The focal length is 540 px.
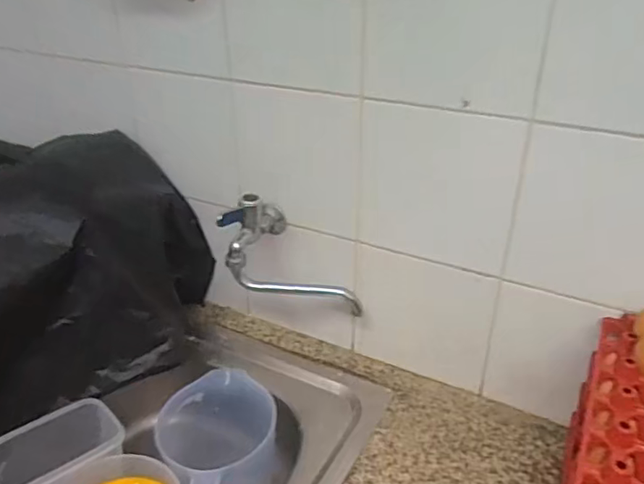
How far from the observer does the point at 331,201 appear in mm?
765

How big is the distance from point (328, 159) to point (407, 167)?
11.3cm

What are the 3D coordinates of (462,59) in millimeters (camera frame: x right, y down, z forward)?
(156, -204, 606)

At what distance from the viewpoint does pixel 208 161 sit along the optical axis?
85.5 centimetres

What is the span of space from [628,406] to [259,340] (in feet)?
1.809

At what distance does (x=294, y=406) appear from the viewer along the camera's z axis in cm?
78.0

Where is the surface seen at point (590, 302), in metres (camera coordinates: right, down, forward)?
(0.324, 0.073, 0.657)

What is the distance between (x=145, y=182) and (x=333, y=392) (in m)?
0.414

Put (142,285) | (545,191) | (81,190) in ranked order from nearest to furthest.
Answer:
(545,191) → (81,190) → (142,285)

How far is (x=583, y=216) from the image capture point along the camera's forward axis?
2.002ft

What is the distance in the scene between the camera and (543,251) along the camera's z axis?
0.650m

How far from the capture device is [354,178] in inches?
28.47

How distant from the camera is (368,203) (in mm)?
733

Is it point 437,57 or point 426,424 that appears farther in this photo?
point 426,424

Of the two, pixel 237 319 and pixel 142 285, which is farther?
pixel 237 319

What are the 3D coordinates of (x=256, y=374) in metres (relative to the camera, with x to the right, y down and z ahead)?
(-0.101, 0.205, 0.841)

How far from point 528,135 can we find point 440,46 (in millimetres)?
141

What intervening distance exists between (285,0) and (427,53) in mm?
190

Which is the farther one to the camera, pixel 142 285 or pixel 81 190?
pixel 142 285

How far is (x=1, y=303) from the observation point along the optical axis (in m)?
0.642

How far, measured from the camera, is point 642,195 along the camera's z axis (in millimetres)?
574

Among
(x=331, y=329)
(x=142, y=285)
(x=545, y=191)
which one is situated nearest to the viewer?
(x=545, y=191)

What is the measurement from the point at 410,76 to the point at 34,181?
0.486 metres
